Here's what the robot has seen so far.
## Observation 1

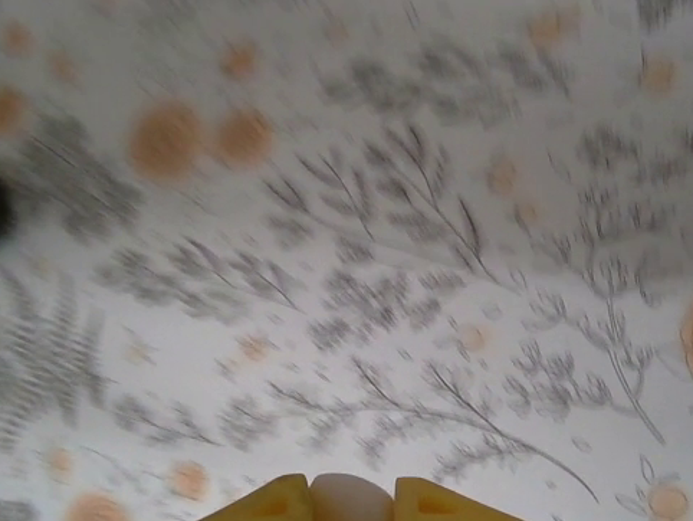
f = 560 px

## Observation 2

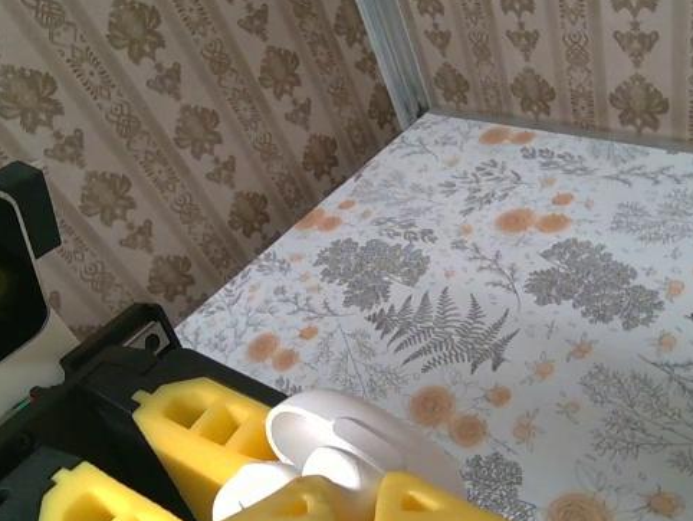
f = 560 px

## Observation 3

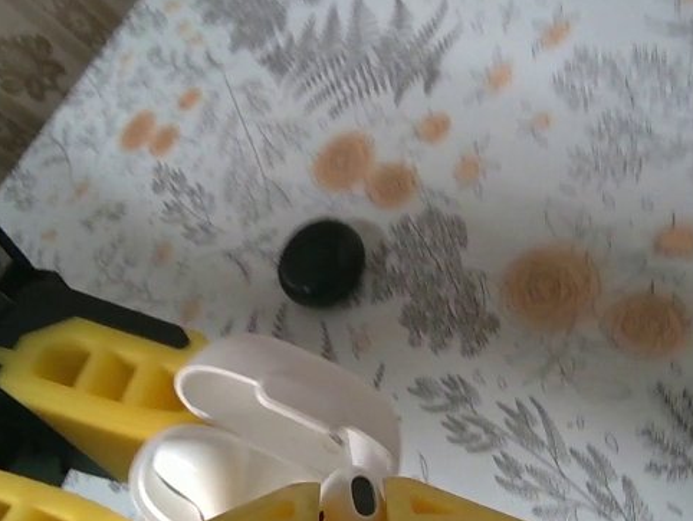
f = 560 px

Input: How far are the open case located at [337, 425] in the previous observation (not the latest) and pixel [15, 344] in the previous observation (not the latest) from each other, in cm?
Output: Approximately 8 centimetres
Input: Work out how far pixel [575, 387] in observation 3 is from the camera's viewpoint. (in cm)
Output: Approximately 22 centimetres
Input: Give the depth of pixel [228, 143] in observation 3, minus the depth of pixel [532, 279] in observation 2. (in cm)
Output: -14 centimetres
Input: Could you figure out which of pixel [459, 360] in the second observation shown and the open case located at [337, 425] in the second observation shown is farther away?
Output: Pixel [459, 360] in the second observation shown
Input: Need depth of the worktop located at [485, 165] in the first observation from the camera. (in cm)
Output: Approximately 24 centimetres
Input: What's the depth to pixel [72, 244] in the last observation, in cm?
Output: Approximately 44 centimetres
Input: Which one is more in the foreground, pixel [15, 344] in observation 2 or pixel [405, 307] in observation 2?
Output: Pixel [15, 344] in observation 2
